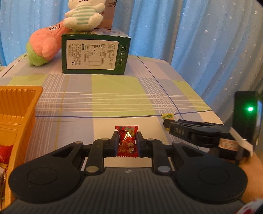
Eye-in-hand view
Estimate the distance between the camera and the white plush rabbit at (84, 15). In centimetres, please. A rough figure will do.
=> 27
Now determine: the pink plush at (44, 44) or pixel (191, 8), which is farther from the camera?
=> pixel (191, 8)
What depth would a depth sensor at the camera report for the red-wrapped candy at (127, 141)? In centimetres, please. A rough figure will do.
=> 14
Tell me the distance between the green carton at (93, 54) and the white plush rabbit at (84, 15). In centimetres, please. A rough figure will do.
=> 13
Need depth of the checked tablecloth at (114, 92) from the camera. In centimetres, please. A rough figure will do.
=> 32
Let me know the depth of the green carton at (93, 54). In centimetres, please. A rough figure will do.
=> 33
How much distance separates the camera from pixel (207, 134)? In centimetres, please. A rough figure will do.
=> 13
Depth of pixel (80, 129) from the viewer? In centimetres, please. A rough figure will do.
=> 22
